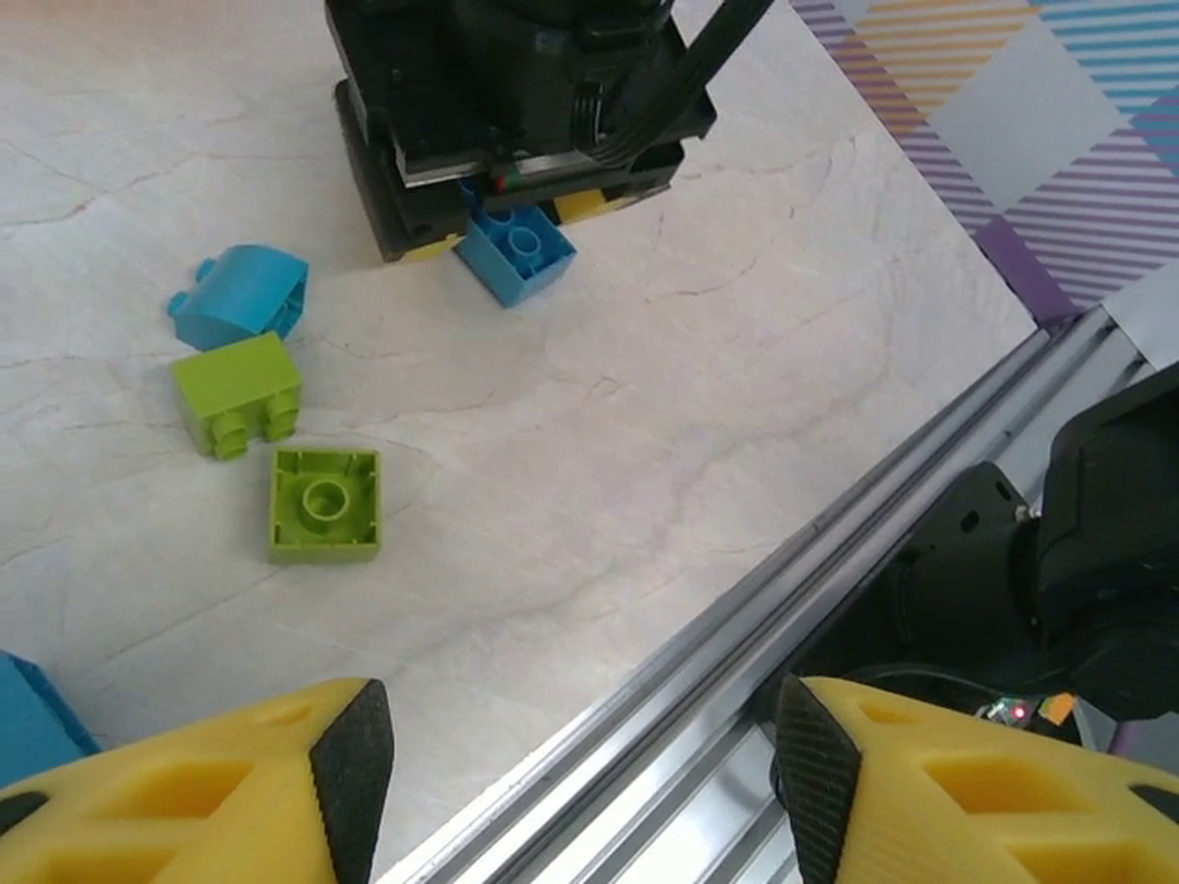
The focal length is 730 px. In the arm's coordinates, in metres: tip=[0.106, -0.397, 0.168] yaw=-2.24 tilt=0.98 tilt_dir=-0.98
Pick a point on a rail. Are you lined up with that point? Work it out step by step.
Rail: at (737, 627)
Where the gripper would land if lowered vertically: (373, 766)
Error right in the image ≈ 0.134 m
Error up in the image ≈ 0.053 m
Image right, in the arm's axes = (cos(yaw), sin(yaw)) = (cos(-2.24), sin(-2.24)) = (-0.620, -0.784)
Image up, in the arm's axes = (-sin(yaw), cos(yaw)) = (0.784, -0.620)
Move = error right * image right + error up * image up = 0.134 * (-0.620, -0.784) + 0.053 * (0.784, -0.620) = (-0.042, -0.138) m
Goal = tip + move = (0.106, -0.397) + (-0.042, -0.138) = (0.064, -0.535) m
Length of the move = sqrt((-0.042)^2 + (-0.138)^2) = 0.144 m
Lined up (within 0.02 m)? 0.144 >= 0.02, so no
